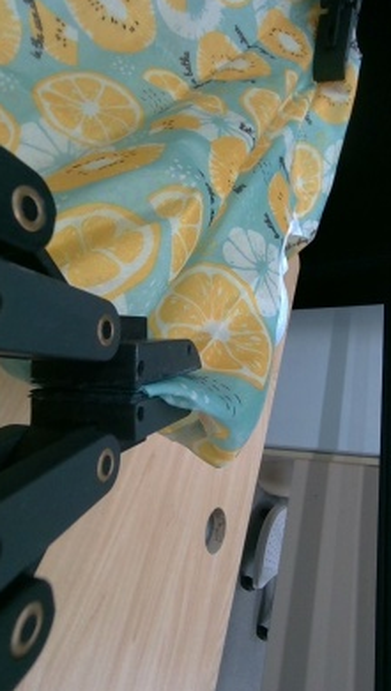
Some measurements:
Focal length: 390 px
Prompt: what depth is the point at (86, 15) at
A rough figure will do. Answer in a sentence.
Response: Looking through the camera, the point at (86, 15) is about 7 inches away.

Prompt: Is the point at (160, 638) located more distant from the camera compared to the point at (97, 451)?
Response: Yes

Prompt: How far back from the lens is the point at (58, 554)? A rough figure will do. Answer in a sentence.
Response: Measured from the camera, the point at (58, 554) is 10 inches away.

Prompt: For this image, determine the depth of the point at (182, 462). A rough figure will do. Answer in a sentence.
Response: Looking through the camera, the point at (182, 462) is about 16 inches away.

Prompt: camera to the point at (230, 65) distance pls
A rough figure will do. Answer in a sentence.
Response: Measured from the camera, the point at (230, 65) is 9 inches away.

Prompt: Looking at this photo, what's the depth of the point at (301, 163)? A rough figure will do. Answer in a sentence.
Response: The depth of the point at (301, 163) is 10 inches.

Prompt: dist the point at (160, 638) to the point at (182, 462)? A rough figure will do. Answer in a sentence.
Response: The point at (160, 638) and the point at (182, 462) sit about 6 inches from each other.

